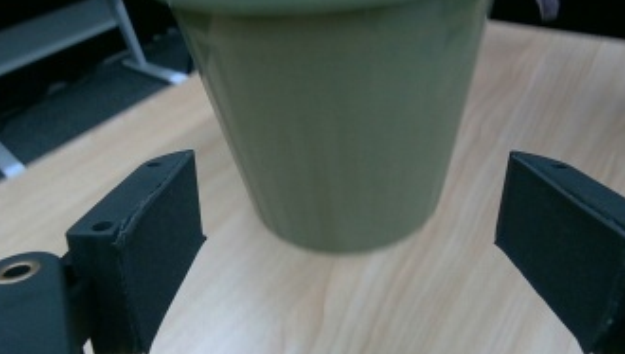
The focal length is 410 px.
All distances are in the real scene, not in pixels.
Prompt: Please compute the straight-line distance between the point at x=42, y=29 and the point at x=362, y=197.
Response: That's roughly 6.4 feet.

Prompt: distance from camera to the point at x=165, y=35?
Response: Estimated at 7.6 feet.

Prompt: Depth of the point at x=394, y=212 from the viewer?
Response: Depth: 0.9 feet.

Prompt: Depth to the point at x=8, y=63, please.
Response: The camera is 5.3 feet from the point at x=8, y=63.

